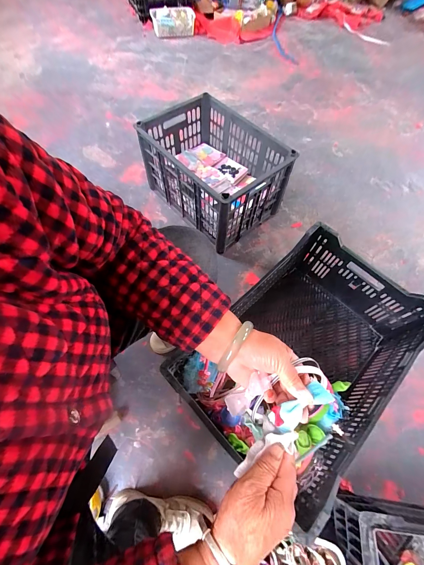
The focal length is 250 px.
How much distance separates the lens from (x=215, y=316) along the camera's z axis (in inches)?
12.05

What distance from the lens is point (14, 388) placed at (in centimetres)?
17.7

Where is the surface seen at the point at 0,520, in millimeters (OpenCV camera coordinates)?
(-148, 167, 176)

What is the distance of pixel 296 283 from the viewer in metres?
0.921

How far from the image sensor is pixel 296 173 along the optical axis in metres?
1.204

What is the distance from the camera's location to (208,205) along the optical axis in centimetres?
85.2

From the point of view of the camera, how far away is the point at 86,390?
0.252 metres

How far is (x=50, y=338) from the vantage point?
203 mm

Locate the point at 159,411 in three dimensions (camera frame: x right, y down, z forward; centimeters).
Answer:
(-14.9, 36.8, 71.3)

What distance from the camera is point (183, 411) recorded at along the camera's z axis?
2.346 feet

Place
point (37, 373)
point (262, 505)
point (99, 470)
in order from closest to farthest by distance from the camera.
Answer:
1. point (37, 373)
2. point (262, 505)
3. point (99, 470)

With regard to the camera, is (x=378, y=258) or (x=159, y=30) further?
(x=159, y=30)

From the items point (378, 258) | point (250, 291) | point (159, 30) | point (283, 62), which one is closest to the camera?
point (250, 291)

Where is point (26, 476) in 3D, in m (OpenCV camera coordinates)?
(-0.142, 0.148, 0.191)

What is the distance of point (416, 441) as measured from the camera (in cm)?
70.6

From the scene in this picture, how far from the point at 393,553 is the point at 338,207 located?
1032 mm

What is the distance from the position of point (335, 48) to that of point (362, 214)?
147.6 cm

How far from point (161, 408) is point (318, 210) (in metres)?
0.959

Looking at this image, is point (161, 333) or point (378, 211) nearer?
point (161, 333)

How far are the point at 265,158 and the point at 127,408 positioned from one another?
96.3 cm

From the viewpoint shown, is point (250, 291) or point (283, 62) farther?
point (283, 62)

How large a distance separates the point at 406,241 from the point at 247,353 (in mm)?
1042

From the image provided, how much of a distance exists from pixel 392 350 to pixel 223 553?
701mm
